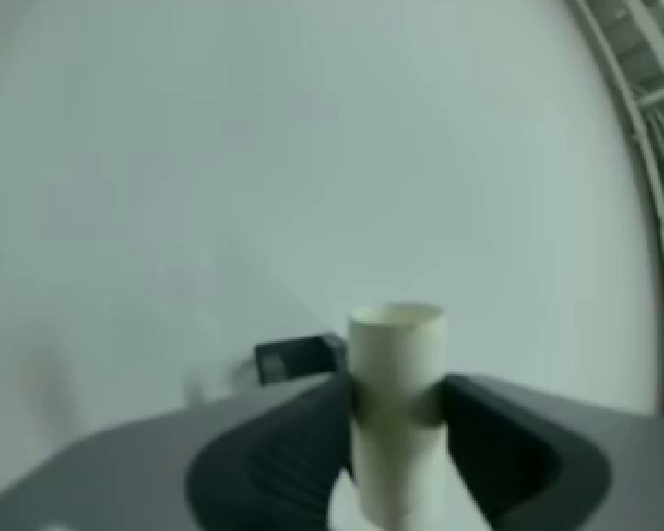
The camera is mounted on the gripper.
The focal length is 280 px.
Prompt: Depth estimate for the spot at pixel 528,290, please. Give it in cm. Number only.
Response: 48.3

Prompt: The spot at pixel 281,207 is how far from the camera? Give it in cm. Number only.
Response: 37.7

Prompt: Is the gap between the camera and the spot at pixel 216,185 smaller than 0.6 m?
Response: Yes.

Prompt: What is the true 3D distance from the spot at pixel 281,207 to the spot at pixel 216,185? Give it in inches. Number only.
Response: 3.5

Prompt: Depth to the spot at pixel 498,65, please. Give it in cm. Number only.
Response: 55.0

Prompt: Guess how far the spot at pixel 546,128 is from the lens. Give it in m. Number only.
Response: 0.579

